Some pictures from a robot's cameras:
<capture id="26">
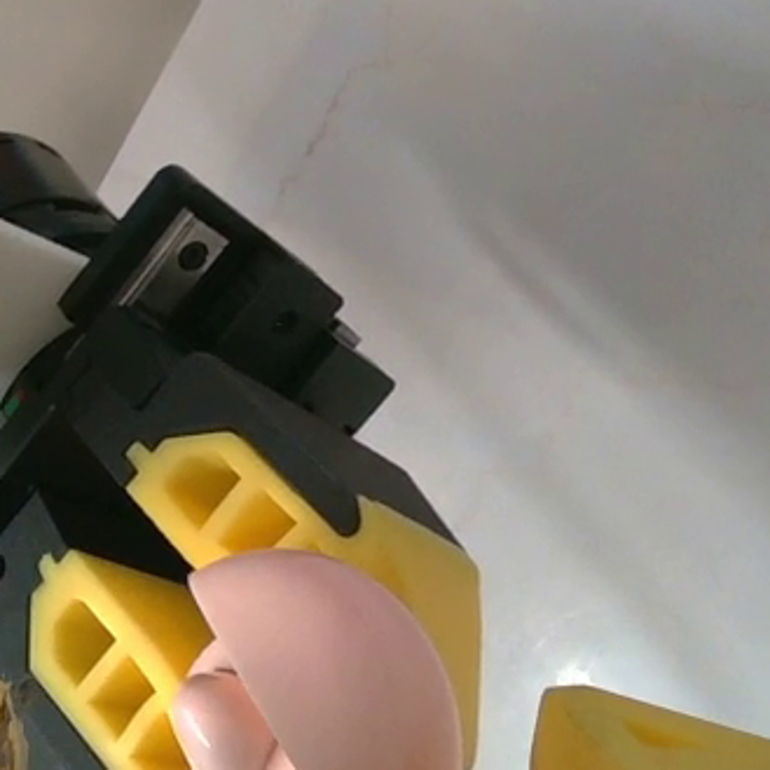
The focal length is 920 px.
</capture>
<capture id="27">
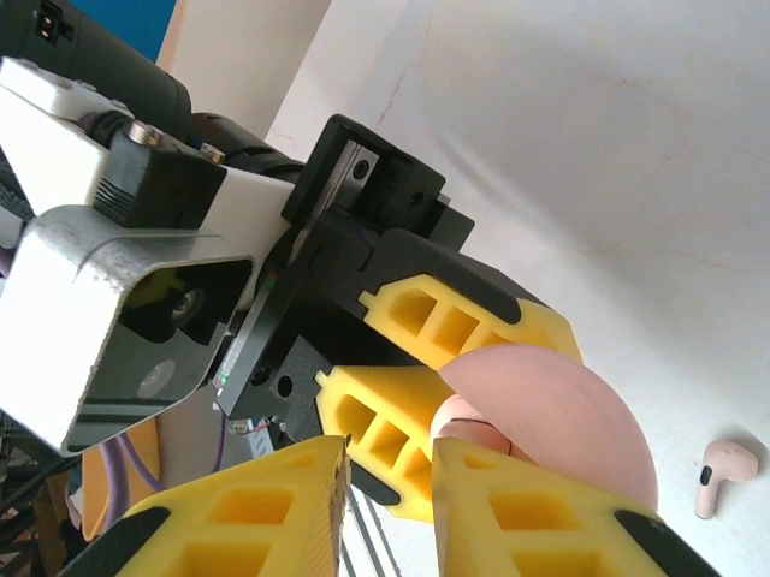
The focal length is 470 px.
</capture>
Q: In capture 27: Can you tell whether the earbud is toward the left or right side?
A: Right
